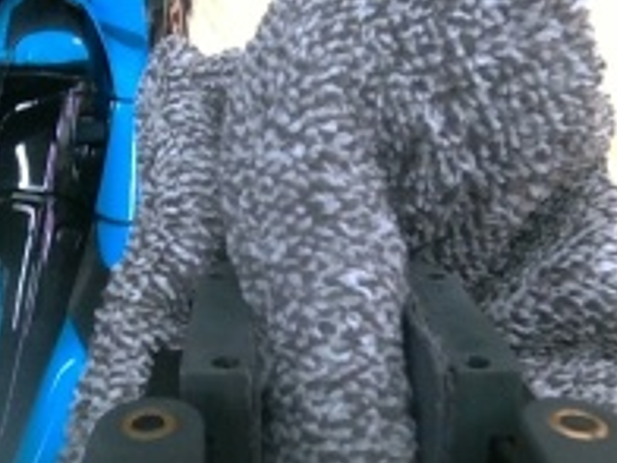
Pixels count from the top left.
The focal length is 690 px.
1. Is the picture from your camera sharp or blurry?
It is rather soft and blurry, with little fine detail.
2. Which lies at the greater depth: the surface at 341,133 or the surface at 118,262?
surface at 118,262
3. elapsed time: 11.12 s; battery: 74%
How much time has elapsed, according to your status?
The elapsed time is 11.12 s.
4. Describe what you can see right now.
A fuzzy, speckled grey cloth fills most of the view around two dark gripper fingers, with a shiny blue and black object on the left.
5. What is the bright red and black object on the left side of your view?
It's blue and black, not red.
